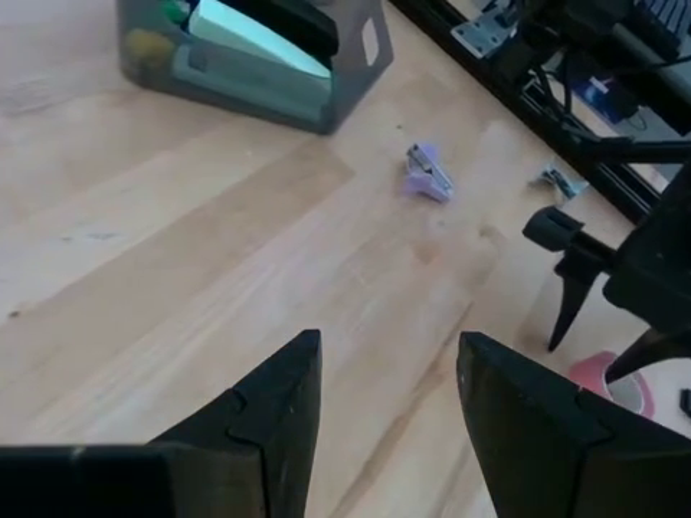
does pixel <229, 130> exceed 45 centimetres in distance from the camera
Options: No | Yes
No
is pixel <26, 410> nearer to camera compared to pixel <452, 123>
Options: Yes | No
Yes
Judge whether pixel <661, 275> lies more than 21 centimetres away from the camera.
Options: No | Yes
Yes
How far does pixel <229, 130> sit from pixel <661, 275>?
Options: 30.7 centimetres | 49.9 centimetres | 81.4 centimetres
30.7 centimetres
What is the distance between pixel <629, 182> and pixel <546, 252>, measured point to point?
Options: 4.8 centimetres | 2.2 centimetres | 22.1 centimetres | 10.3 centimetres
22.1 centimetres
